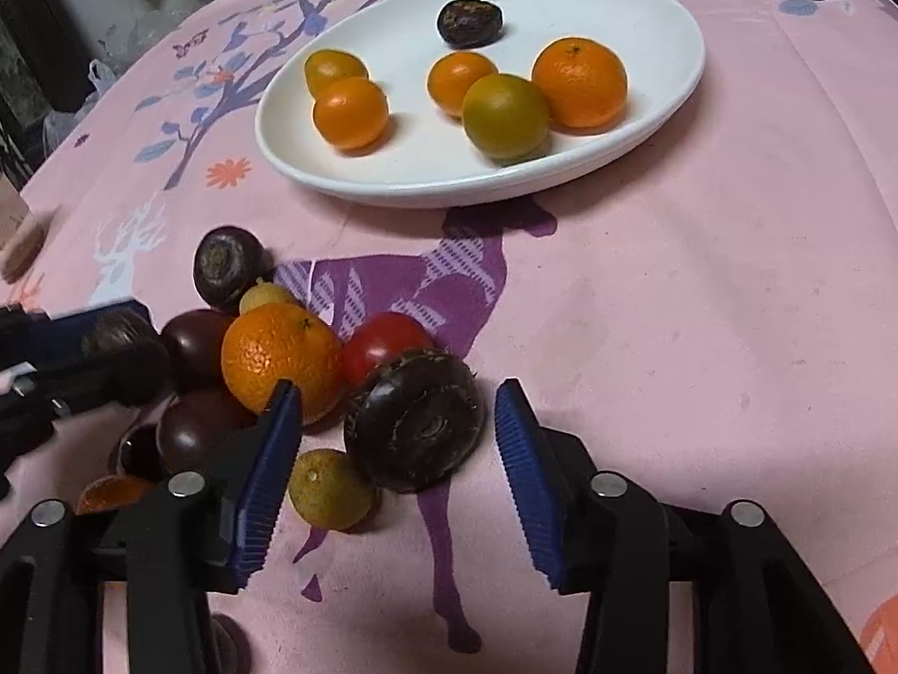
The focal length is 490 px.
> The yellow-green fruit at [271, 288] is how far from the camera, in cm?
About 19.2 centimeters.
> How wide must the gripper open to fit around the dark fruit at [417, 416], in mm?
About 39 millimeters.
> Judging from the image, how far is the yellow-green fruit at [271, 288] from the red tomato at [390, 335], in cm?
About 6.5 centimeters.
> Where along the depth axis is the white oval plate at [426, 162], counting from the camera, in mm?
About 232 millimeters.
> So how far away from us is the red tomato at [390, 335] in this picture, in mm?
About 150 millimeters.
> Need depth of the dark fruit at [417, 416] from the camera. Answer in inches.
About 4.8 inches.
